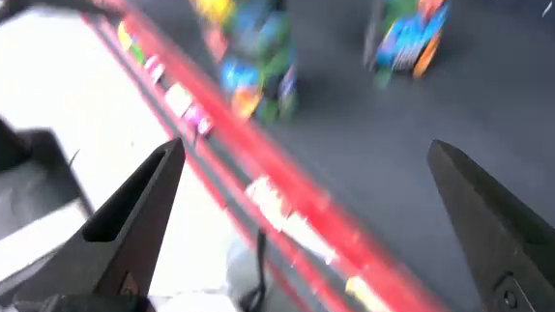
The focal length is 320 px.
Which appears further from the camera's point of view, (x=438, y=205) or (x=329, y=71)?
(x=329, y=71)

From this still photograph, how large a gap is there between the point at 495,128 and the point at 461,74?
0.196ft

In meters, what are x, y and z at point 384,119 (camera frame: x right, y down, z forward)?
(0.086, -0.029, 0.255)

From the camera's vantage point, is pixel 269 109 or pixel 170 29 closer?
pixel 269 109

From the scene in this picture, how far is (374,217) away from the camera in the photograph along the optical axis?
211 mm

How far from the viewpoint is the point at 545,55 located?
270 millimetres

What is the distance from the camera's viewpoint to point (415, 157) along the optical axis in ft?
0.757

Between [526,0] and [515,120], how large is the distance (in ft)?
0.537

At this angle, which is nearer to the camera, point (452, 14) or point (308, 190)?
point (308, 190)

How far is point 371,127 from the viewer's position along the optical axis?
0.253 meters

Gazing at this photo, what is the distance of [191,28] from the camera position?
37.2 centimetres

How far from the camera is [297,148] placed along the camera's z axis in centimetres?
25.6

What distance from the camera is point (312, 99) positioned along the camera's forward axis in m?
0.280

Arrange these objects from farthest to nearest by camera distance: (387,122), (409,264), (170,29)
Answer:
(170,29)
(387,122)
(409,264)

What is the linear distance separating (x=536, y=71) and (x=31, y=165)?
28.56 inches

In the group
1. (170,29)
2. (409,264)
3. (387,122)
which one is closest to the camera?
(409,264)

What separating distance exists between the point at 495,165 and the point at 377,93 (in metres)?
0.104

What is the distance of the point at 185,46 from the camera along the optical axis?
357 mm

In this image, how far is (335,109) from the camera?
26.9 centimetres

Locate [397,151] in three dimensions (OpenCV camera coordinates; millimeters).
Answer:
(90, -4, 236)

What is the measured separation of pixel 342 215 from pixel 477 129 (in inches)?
4.85

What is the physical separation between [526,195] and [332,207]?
0.126 metres

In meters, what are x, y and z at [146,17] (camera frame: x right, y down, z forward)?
(-0.164, -0.174, 0.401)
